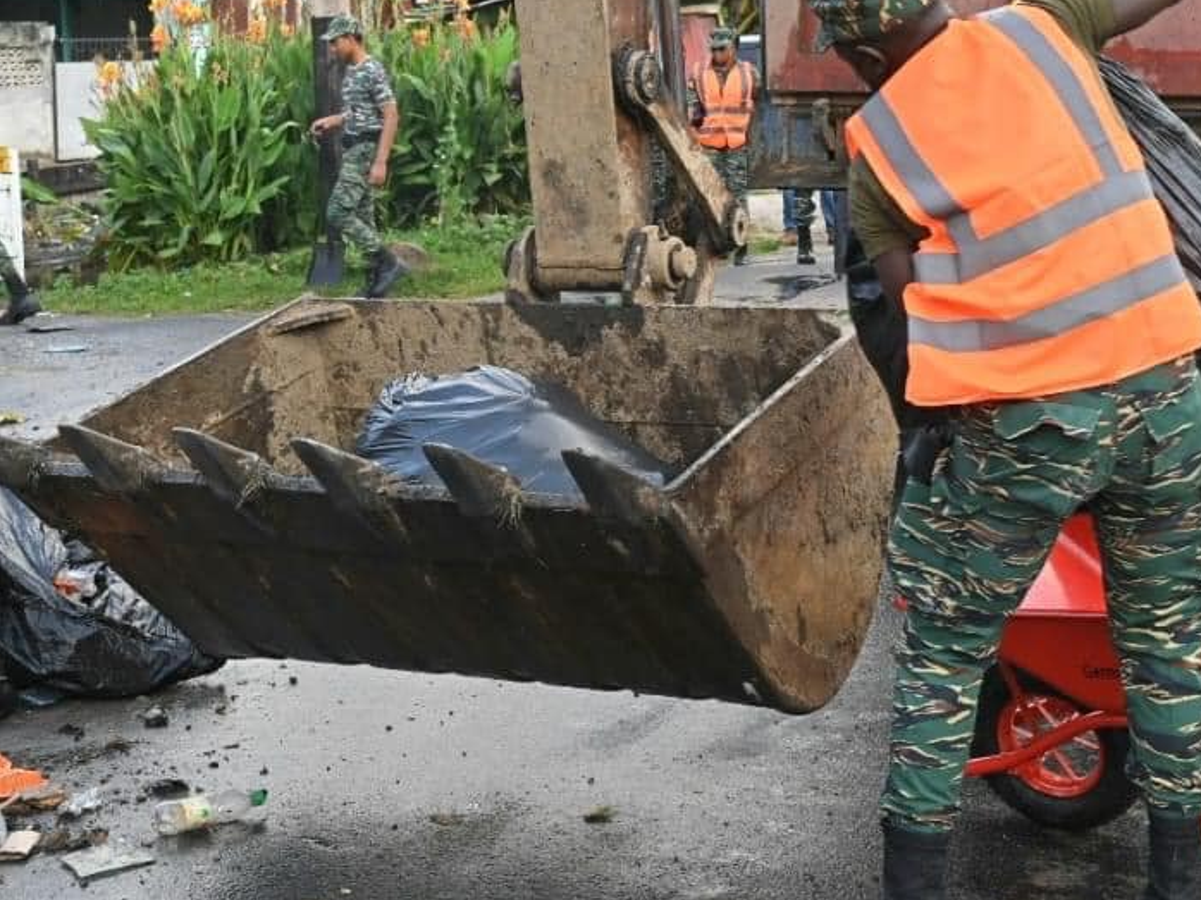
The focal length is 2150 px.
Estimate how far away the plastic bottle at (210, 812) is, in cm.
452.3
